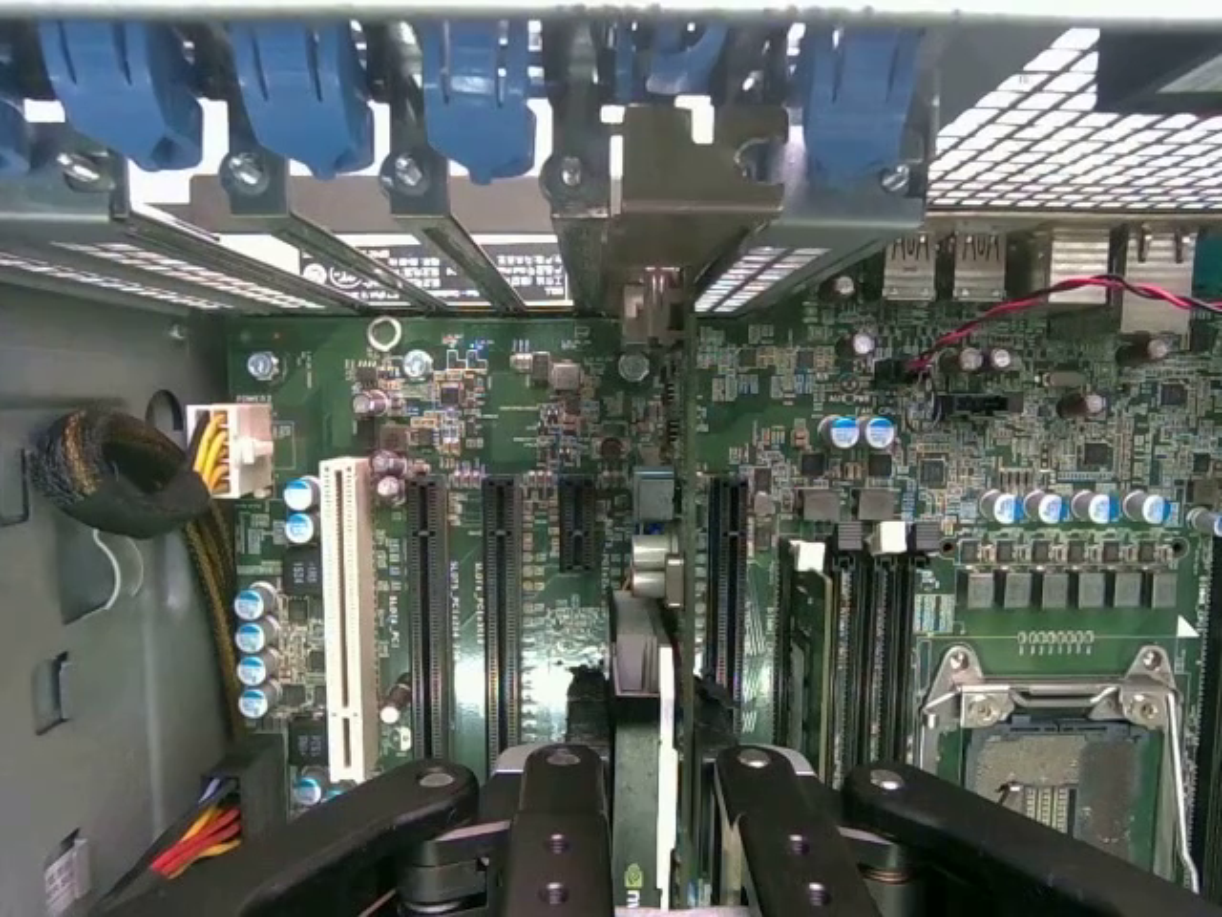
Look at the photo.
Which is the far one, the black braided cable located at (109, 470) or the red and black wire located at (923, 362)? The red and black wire
